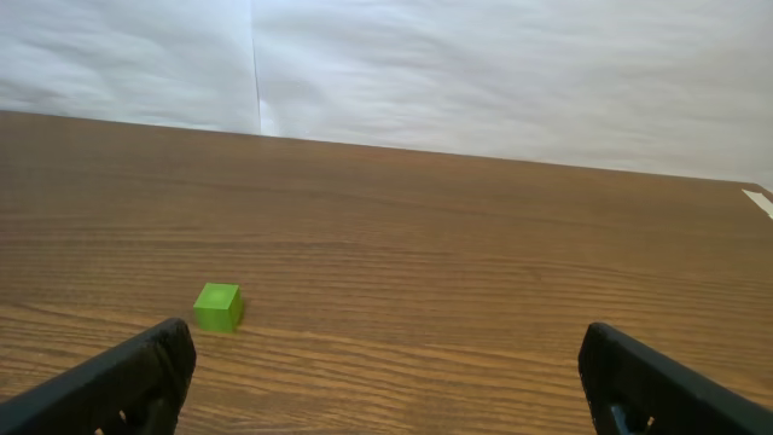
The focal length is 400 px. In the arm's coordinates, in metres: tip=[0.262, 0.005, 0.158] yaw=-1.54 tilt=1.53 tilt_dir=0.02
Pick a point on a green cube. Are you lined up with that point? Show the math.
Green cube: pixel (219, 306)
Going straight down, the gripper lands: below the picture
Error right in the picture ≈ -0.117 m
Error up in the picture ≈ 0.151 m
Picture right, in the arm's axes = (cos(yaw), sin(yaw)) = (cos(-1.54), sin(-1.54)) = (0.031, -1.000)
Picture up, in the arm's axes = (-sin(yaw), cos(yaw)) = (1.000, 0.031)
Move = error right × picture right + error up × picture up = -0.117 × (0.031, -1.000) + 0.151 × (1.000, 0.031) = (0.147, 0.122) m
Target = tip + move = (0.262, 0.005) + (0.147, 0.122) = (0.409, 0.127) m
Length of the move = √(0.147² + 0.122²) = 0.191 m
Lined up (within 0.02 m)? 0.191 ≥ 0.02, so no
